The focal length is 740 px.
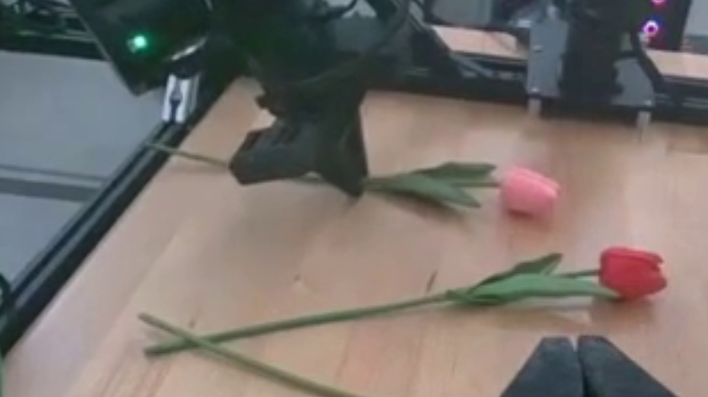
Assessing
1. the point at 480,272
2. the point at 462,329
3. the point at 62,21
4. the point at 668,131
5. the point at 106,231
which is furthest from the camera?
the point at 62,21

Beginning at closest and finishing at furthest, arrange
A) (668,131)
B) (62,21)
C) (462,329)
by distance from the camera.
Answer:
(462,329) < (668,131) < (62,21)

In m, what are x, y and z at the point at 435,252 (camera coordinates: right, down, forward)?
(0.059, 0.038, 0.527)

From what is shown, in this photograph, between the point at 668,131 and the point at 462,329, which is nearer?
the point at 462,329

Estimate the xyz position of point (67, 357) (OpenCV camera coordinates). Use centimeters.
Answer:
(-16.0, 9.1, 45.2)

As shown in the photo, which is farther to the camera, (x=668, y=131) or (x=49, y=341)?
(x=668, y=131)

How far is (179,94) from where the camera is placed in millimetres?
696

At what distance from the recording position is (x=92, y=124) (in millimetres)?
2362

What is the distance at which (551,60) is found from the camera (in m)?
0.723

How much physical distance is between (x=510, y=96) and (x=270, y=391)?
410 mm

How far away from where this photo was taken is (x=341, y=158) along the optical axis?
21.29 inches

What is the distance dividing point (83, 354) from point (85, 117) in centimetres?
207.1

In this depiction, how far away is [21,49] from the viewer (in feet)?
2.650

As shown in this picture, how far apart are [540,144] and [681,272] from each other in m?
0.195

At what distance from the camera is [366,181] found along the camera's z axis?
1.941 ft

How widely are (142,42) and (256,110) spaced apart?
0.795 feet

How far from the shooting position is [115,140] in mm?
2280

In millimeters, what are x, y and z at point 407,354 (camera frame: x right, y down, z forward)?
(33, 94, 442)

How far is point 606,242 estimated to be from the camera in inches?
20.84

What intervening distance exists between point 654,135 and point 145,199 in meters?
0.444

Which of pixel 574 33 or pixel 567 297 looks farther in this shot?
pixel 574 33

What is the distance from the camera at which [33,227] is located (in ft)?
6.329

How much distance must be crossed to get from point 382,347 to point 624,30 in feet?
1.337
